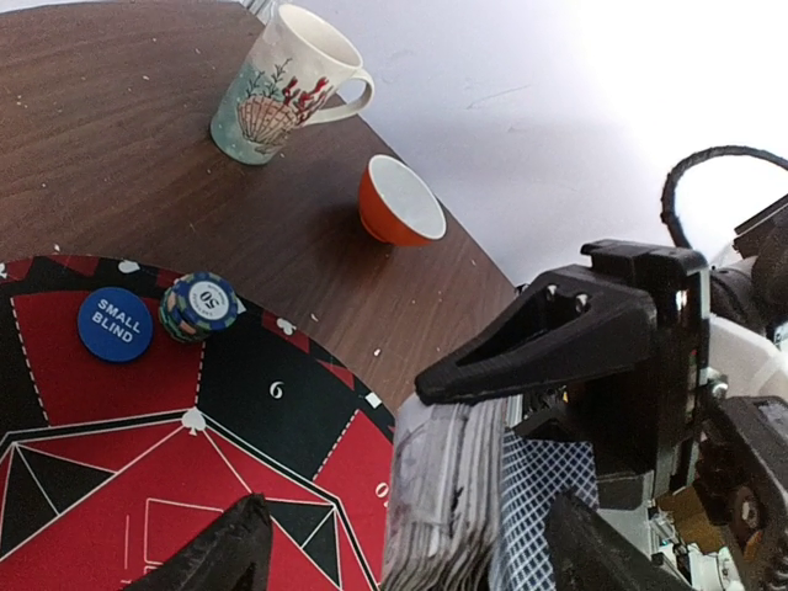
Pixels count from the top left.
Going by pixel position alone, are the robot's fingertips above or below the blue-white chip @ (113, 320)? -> The robot's fingertips appear below the blue-white chip @ (113, 320) in the camera image.
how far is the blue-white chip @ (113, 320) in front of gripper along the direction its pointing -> 11.6 cm.
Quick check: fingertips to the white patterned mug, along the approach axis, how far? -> About 27.2 cm, forward only.
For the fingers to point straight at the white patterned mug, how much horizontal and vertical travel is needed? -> 9.1 cm left and 14.3 cm up should do it.
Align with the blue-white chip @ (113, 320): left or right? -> Easy: left.
